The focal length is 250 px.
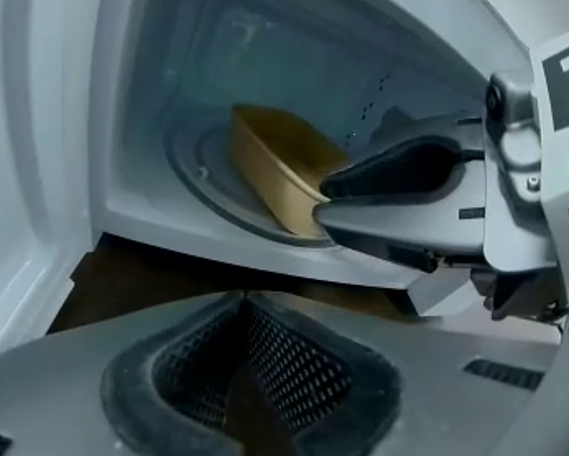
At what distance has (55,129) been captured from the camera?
2.74 inches

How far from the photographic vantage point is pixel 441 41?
0.096 metres

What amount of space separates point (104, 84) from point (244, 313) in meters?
0.122

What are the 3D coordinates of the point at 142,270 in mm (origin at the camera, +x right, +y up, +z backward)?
(-113, -39, -184)

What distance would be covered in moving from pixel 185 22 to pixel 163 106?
0.112 metres

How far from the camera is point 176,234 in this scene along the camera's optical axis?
174 millimetres

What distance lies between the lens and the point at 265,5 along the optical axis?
0.818 ft

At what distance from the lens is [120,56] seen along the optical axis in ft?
0.256

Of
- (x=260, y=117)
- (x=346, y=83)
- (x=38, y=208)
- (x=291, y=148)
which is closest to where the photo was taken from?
(x=38, y=208)

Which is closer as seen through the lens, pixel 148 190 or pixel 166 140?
pixel 148 190

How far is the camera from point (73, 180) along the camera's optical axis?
9.9cm

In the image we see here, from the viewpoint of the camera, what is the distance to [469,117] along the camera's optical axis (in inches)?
5.06

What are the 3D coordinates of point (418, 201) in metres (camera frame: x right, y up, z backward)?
(0.068, 0.011, -0.122)

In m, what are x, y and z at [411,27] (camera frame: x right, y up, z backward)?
(0.069, 0.095, -0.094)

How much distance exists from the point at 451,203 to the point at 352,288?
0.605 ft

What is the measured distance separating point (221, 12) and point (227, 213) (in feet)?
0.921

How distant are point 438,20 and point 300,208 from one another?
15.2 centimetres

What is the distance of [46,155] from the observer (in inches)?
2.84

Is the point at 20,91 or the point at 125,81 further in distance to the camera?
the point at 125,81

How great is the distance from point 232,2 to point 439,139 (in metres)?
0.312

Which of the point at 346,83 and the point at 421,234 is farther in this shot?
the point at 346,83

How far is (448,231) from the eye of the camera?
0.109m

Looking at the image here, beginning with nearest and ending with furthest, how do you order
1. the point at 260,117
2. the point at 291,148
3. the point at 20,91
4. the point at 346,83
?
the point at 20,91 → the point at 260,117 → the point at 291,148 → the point at 346,83
